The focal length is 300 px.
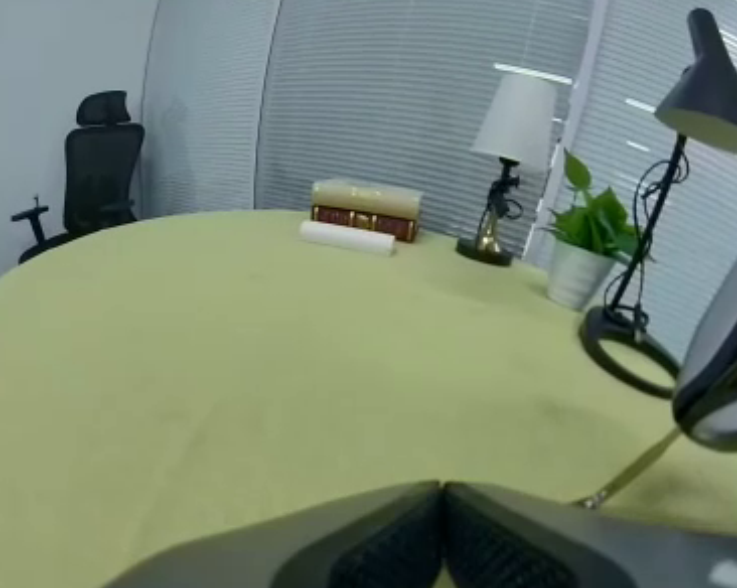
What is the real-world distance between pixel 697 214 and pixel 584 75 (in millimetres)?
499

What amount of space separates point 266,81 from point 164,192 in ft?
3.210

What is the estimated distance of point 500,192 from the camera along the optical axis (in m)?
0.583

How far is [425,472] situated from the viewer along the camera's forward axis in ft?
0.480

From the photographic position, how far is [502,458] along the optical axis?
15.4cm

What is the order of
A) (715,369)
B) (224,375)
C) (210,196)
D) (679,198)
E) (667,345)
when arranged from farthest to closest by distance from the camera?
(210,196) → (667,345) → (679,198) → (224,375) → (715,369)

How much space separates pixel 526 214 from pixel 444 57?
21.15 inches

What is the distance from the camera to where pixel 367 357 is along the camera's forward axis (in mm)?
244

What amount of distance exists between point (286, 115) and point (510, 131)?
0.908 metres

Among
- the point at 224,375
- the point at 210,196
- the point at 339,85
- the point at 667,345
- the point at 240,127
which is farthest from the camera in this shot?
the point at 210,196

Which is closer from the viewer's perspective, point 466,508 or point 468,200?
point 466,508

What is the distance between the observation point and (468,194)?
2.827 ft

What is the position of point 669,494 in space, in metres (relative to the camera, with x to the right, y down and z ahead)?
(0.196, 0.133, 0.113)

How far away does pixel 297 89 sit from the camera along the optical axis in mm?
1051

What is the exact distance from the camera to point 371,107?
0.936m

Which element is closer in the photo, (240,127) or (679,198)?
(679,198)

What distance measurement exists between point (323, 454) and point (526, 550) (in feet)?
0.413

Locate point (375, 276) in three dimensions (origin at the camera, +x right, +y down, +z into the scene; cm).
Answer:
(0.9, -2.4, 42.3)

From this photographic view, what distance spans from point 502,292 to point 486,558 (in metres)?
0.418

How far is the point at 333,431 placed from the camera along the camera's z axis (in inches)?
6.70

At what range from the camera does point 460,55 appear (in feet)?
2.486

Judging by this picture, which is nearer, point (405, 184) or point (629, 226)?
point (629, 226)

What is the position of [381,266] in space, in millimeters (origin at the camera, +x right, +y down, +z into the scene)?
(19, -42, 467)
